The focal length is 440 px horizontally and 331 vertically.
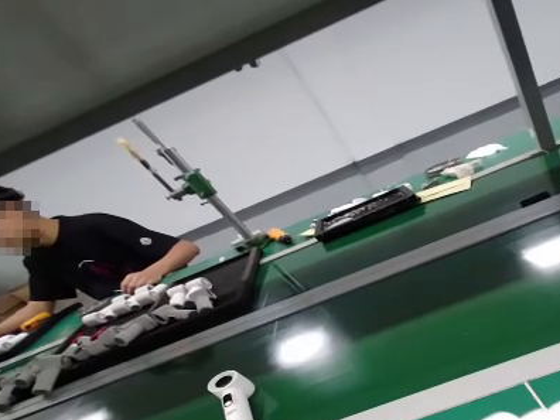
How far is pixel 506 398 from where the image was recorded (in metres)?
0.31

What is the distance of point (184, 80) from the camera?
1080 mm

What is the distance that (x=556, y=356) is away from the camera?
32.7 centimetres

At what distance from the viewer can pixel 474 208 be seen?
3.408ft

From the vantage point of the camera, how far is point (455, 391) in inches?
13.54

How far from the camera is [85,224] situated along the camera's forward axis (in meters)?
1.88
